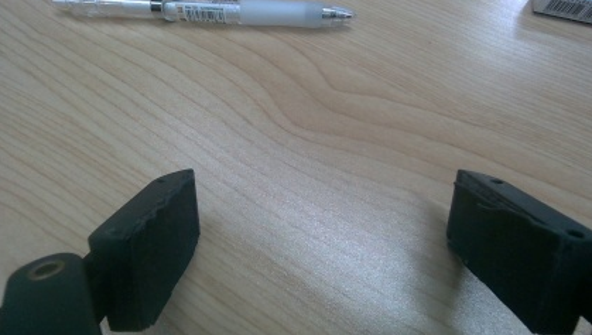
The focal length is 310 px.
<question>What is the distance between the camera and the surface at (185, 293)? Answer in centimetres. Just the number.</question>
<answer>9</answer>
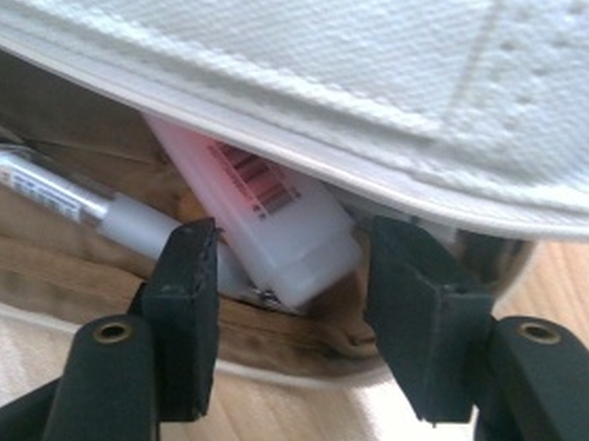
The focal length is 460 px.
<question>What is the distance between the camera and the surface at (387, 431)? Answer in centimetres. Just the number.</question>
<answer>12</answer>
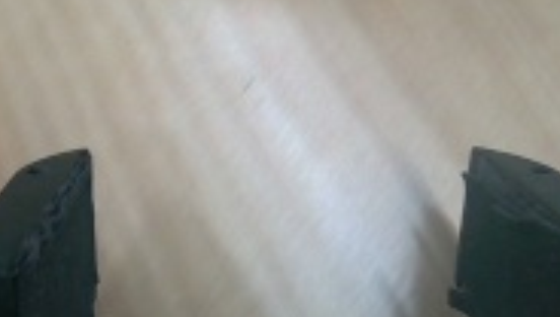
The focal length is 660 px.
<question>What is the distance between the camera and the surface at (549, 260)? Answer in centimetres. Just the number.</question>
<answer>7</answer>
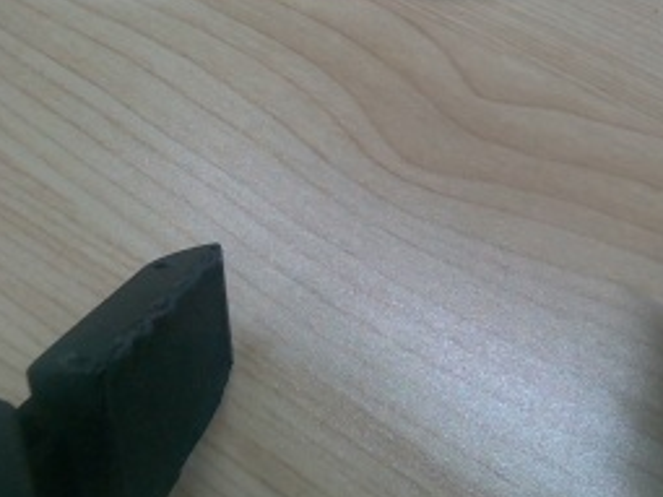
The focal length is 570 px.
<question>What is the distance between the camera and the surface at (456, 329)? Answer in centimetres. Just the number.</question>
<answer>10</answer>
